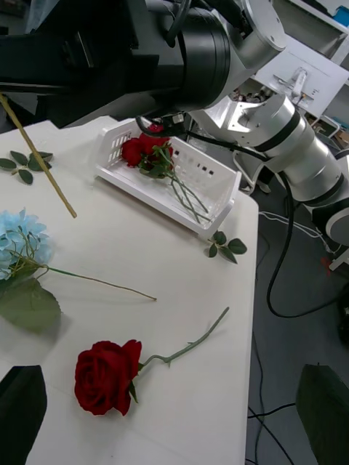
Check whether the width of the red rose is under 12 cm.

yes

